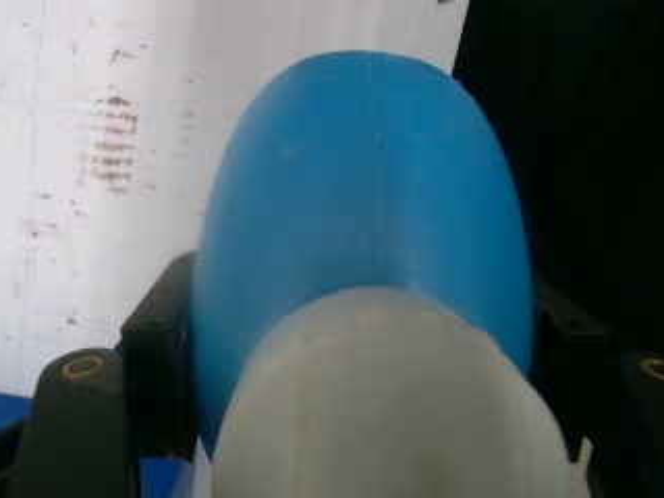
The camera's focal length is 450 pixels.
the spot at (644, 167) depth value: 15.0 inches
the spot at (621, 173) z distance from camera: 15.4 inches
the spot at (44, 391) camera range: 2.4 inches
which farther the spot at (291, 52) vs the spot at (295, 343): the spot at (291, 52)
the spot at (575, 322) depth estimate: 3.2 inches
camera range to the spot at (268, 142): 3.1 inches
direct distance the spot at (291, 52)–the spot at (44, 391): 12.3 inches
